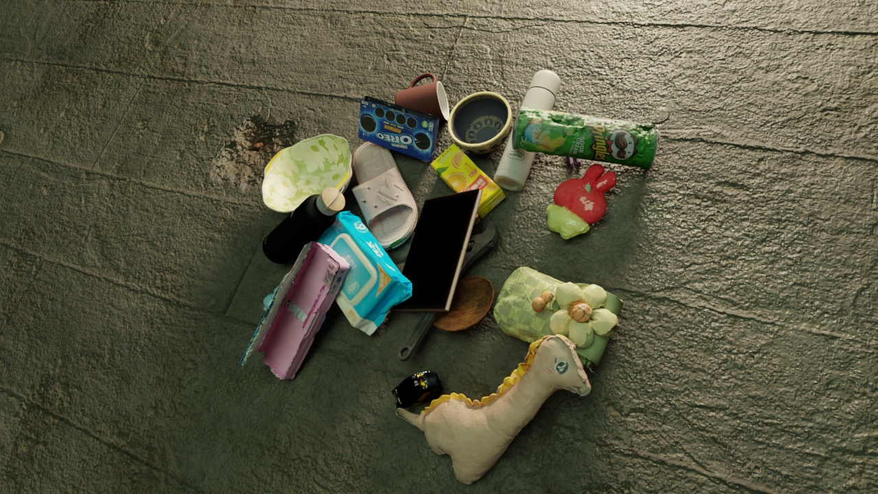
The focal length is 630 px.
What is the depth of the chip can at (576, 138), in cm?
100.1
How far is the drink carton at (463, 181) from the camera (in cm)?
108.9
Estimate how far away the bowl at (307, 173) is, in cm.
117.8
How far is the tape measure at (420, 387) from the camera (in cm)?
95.2
